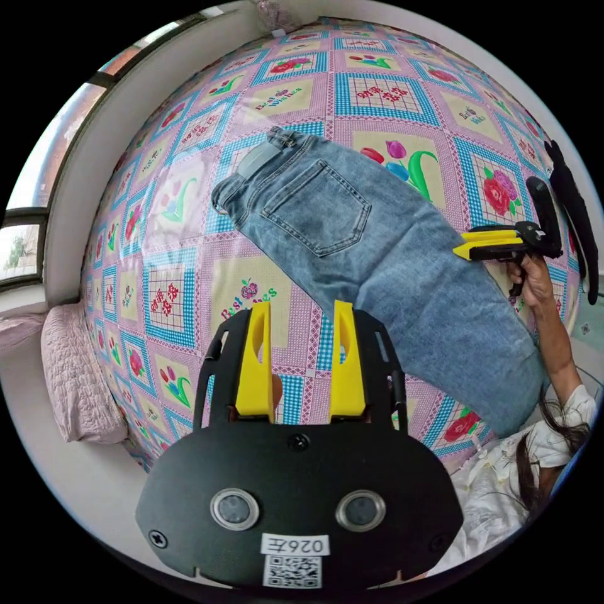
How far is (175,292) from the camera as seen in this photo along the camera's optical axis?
0.37 meters

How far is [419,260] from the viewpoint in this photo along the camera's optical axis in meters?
0.22

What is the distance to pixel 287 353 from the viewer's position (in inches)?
12.92

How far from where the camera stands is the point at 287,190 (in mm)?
247

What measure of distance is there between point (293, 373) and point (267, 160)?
1.293 ft

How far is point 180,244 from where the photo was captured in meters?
0.35

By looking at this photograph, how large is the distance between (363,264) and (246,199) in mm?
230

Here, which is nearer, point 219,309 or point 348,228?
point 348,228

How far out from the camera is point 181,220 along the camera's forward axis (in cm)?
33.9

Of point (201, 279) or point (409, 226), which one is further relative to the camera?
point (201, 279)

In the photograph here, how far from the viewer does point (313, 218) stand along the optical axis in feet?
0.83

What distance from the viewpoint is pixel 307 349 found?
31.8 cm

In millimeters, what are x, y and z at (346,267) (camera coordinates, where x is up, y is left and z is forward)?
(59, -62, 252)

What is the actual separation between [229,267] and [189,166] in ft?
1.10

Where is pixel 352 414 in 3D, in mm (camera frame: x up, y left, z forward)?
(-43, -19, 62)

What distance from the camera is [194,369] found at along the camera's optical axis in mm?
387

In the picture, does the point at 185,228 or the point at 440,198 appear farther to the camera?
the point at 185,228

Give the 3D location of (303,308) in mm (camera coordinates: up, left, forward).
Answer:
(-2, 1, 311)

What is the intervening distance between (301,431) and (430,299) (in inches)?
10.10

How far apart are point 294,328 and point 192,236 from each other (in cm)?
30.9

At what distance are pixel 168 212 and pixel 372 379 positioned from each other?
0.56 meters
